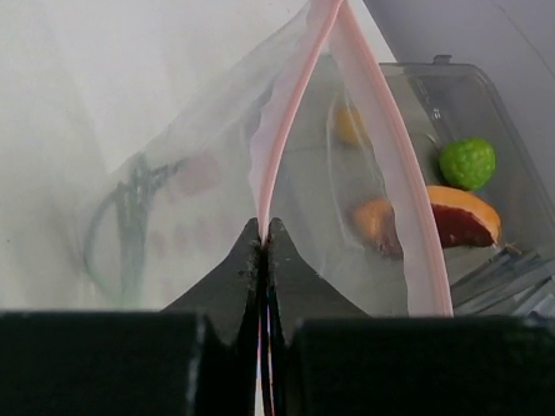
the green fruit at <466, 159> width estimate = 0.07 meters.
